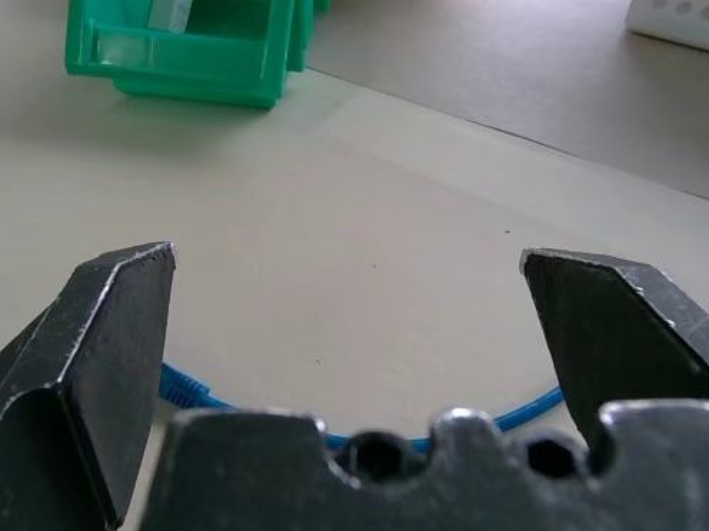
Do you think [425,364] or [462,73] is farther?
[462,73]

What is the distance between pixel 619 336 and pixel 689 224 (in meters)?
0.23

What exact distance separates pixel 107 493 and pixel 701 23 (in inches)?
17.69

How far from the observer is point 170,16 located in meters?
0.34

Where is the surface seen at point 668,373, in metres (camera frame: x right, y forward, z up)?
(0.036, 0.068, -0.012)

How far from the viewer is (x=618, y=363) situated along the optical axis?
0.08m

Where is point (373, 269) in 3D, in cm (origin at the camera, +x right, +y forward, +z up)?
(0.8, 24.3, -0.2)

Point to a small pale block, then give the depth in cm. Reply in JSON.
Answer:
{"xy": [169, 4], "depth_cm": 34.6}

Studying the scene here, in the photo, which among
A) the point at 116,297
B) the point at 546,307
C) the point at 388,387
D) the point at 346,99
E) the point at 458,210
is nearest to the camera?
the point at 116,297

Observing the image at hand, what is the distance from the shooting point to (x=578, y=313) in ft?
0.29

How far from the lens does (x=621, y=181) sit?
296 mm

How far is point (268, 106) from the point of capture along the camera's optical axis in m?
0.31

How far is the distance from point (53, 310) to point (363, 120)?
27.5 centimetres

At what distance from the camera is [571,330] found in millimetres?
90

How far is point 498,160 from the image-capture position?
30.3 centimetres

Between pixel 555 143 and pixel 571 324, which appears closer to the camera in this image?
pixel 571 324

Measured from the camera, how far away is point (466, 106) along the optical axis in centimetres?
33.8
